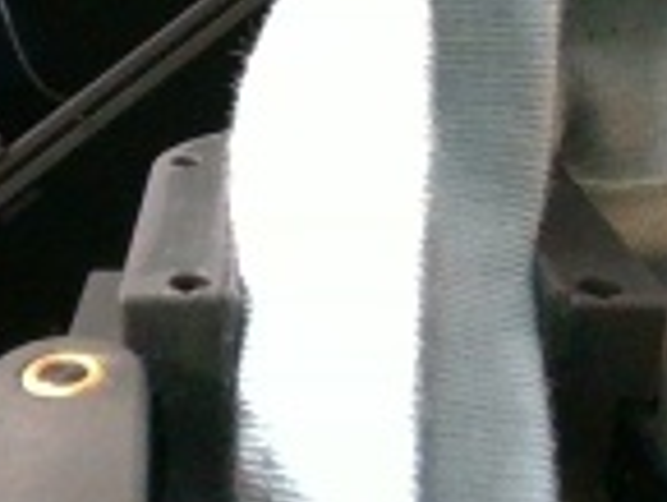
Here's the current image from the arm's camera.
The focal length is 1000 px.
ok so the surface at (x=664, y=356) and the surface at (x=600, y=154), which one is further away from the camera in this shot the surface at (x=600, y=154)
I need to know if the surface at (x=296, y=246) is closer than 40 millimetres to the camera. Return a boolean. false
Is the camera closer to the surface at (x=94, y=145) than to the surface at (x=416, y=223)? Return a boolean. false
The surface at (x=393, y=52) — depth? 71 millimetres
What's the distance to the surface at (x=627, y=412) from the camera position? 78 millimetres
